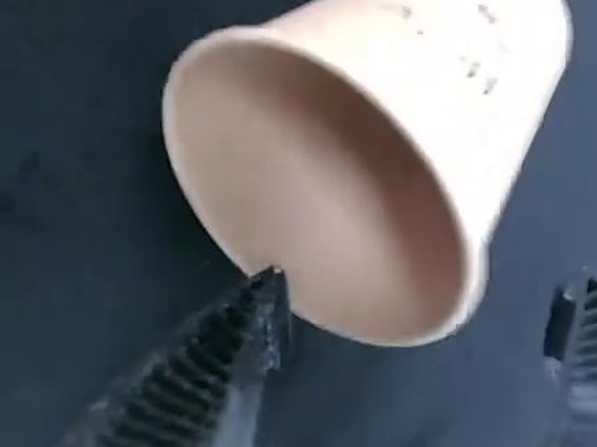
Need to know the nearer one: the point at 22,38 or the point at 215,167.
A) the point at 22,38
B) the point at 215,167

A

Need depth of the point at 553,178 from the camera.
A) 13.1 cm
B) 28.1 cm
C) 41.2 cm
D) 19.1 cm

B

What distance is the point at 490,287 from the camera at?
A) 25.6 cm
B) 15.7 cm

A

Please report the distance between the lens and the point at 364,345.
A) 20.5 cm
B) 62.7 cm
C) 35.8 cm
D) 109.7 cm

A

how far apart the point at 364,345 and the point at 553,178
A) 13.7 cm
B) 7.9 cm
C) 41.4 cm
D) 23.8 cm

A

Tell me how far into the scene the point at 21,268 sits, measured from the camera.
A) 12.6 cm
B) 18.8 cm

A

